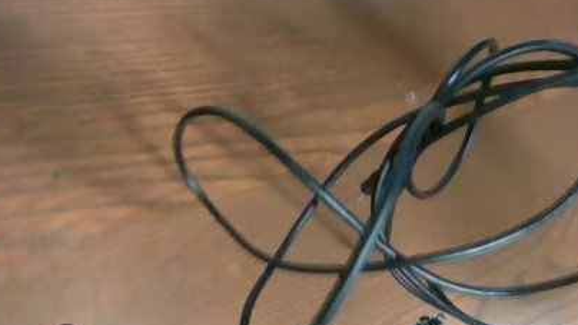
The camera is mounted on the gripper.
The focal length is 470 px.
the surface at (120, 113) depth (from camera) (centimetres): 33.2
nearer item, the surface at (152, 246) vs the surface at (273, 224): surface at (152, 246)
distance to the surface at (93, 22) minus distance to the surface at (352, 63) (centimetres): -14.2
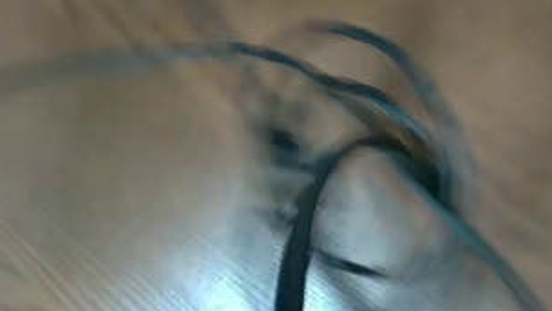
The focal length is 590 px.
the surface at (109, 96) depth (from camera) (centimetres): 40.3
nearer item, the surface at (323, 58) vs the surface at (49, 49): surface at (323, 58)
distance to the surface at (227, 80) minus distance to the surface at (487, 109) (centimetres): 5.5
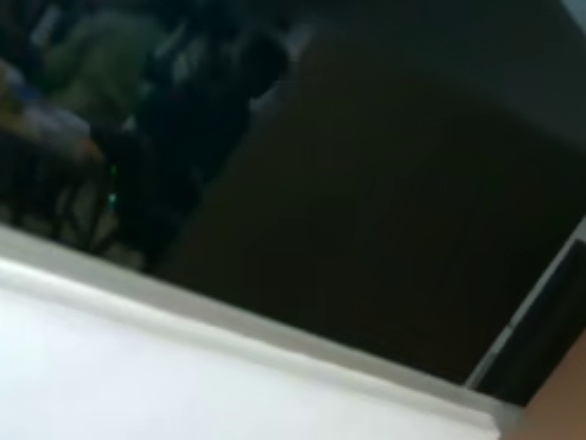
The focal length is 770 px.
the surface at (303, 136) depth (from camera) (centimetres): 77.6
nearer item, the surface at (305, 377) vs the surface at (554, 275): surface at (305, 377)
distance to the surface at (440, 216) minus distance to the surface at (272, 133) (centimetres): 17.5
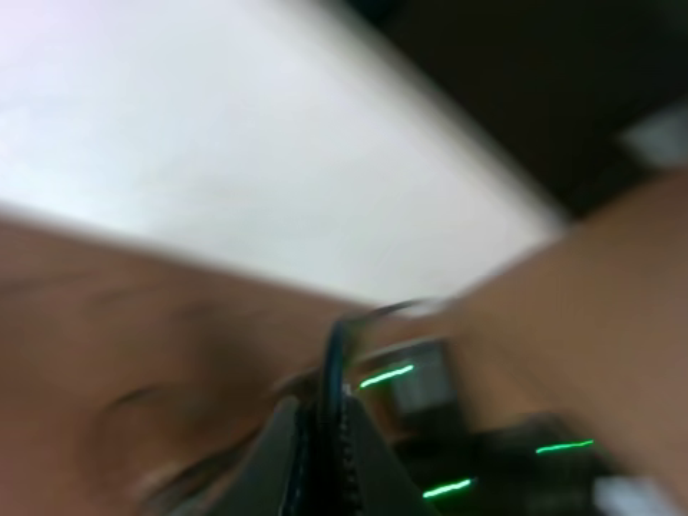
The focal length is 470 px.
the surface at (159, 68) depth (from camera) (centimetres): 42.5
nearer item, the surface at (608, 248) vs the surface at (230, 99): surface at (230, 99)
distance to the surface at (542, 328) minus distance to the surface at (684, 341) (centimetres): 15.3
